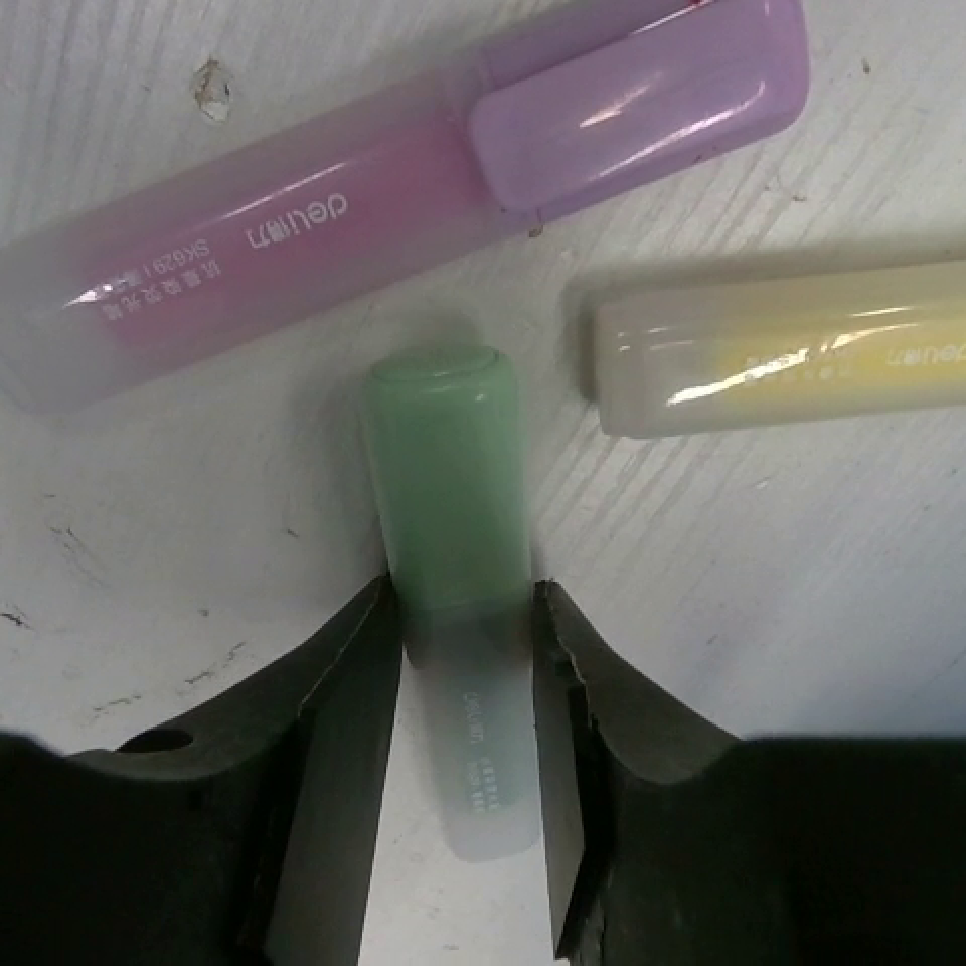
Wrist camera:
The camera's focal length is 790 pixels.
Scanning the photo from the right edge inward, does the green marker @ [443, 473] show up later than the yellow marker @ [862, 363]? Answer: Yes.
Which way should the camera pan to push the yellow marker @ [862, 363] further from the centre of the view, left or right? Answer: Left.
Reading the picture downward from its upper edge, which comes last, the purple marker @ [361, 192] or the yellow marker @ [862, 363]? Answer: The yellow marker.
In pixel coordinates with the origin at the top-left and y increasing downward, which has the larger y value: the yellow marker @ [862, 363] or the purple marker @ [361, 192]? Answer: The yellow marker.
